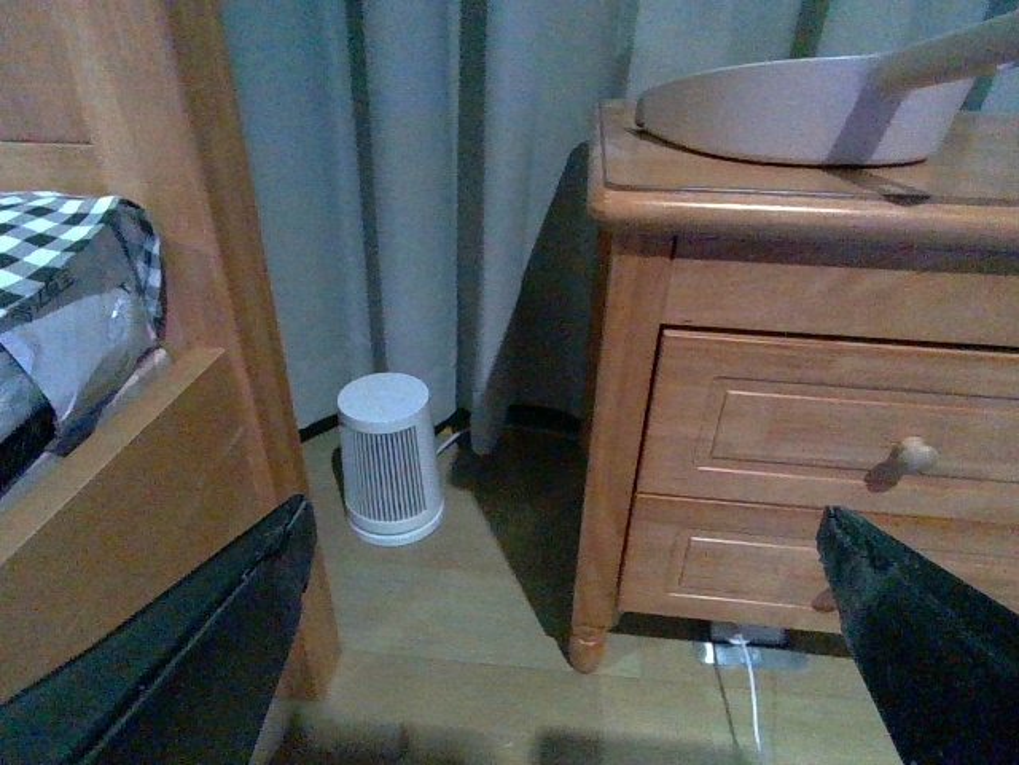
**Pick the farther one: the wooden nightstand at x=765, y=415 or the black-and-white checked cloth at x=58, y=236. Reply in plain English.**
Between the wooden nightstand at x=765, y=415 and the black-and-white checked cloth at x=58, y=236, the object deeper in the scene is the wooden nightstand.

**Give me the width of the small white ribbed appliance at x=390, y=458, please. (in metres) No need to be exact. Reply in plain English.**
The span of the small white ribbed appliance at x=390, y=458 from edge to edge is 0.12 metres.

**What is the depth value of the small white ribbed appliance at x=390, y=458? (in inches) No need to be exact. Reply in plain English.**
The estimated depth of the small white ribbed appliance at x=390, y=458 from the camera is 30 inches.

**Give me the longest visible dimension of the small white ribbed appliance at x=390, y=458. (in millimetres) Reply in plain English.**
The longest visible dimension of the small white ribbed appliance at x=390, y=458 is 219 millimetres.

